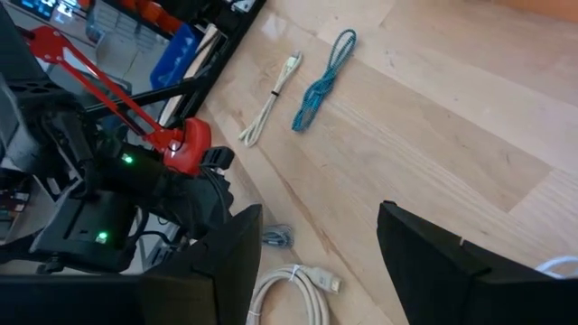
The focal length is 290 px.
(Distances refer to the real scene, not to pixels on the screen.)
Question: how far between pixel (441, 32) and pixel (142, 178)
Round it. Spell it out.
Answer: thirty-six centimetres

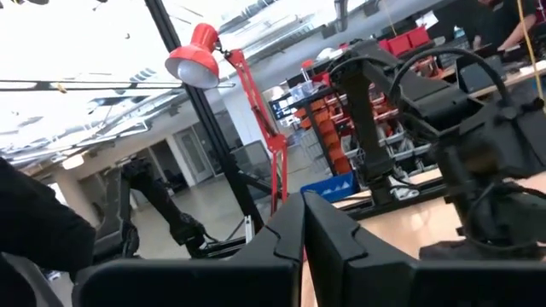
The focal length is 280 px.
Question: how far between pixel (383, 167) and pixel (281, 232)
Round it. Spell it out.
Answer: sixty-seven centimetres

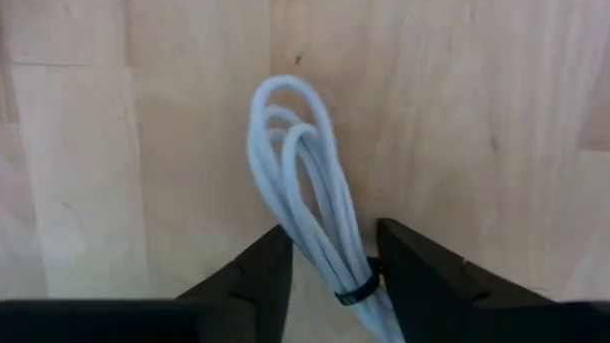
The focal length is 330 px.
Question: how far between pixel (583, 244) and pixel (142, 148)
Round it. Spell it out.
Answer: fifteen centimetres

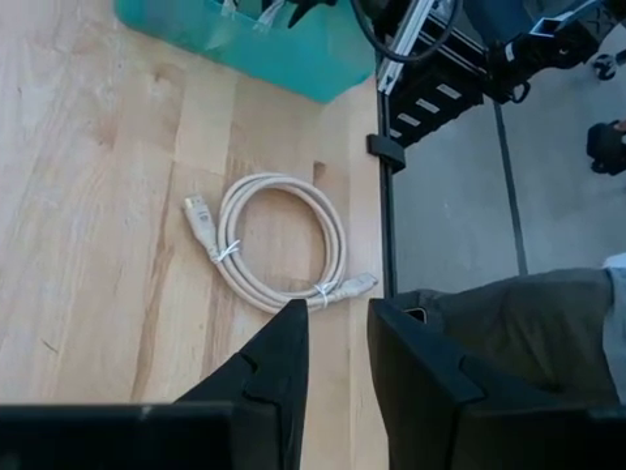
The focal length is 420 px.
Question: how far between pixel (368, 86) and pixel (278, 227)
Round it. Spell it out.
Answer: twenty-five centimetres

